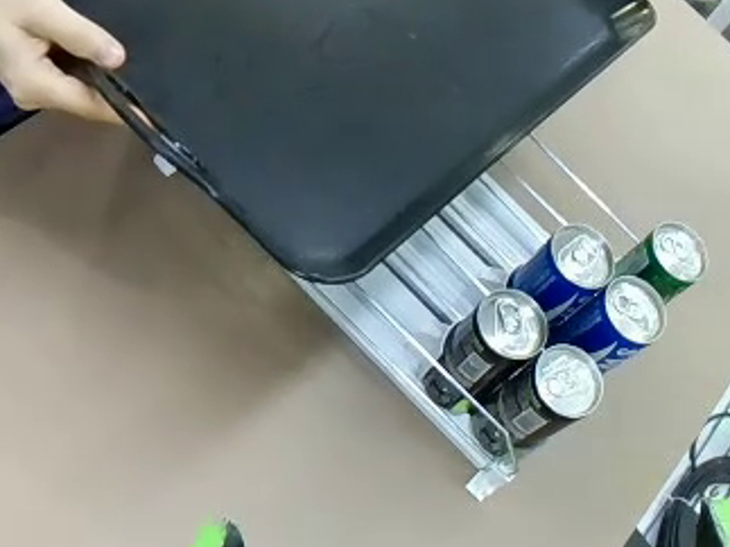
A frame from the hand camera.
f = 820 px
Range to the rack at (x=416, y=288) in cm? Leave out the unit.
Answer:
66.9
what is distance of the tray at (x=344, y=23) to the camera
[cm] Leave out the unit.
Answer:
55.7
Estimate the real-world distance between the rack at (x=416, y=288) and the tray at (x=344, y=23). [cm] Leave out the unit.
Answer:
22.6
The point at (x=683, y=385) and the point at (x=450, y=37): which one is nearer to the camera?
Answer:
point at (x=450, y=37)
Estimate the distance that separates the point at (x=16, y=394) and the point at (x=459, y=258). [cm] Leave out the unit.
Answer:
37.6
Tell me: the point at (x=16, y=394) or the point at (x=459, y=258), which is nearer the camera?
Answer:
point at (x=16, y=394)
